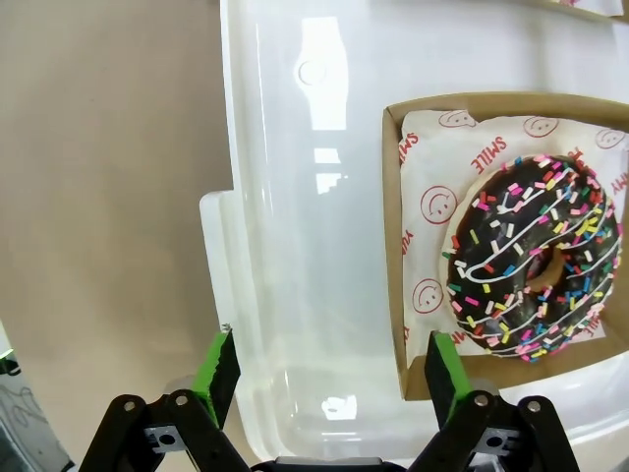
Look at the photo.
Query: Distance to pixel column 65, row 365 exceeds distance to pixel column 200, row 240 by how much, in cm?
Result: 4.3
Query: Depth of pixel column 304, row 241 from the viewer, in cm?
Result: 16.9
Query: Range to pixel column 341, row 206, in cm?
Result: 16.3
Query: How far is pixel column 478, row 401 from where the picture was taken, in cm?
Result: 9.3
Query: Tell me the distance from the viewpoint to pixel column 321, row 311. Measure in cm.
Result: 17.8
